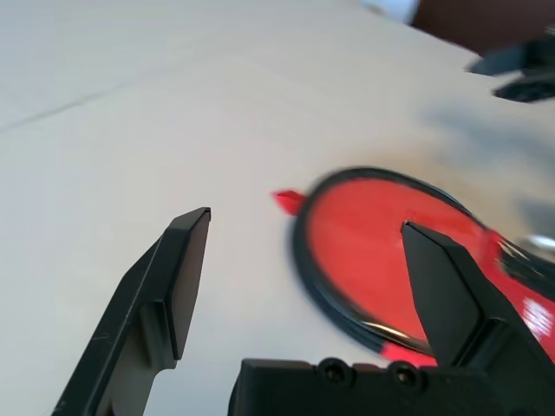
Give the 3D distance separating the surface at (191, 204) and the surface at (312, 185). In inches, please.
4.8
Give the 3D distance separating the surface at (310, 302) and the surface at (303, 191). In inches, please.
4.7
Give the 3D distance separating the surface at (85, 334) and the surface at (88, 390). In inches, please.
8.2
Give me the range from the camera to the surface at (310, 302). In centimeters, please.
26.4
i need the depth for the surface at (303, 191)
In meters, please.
0.344
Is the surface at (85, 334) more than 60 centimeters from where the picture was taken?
No
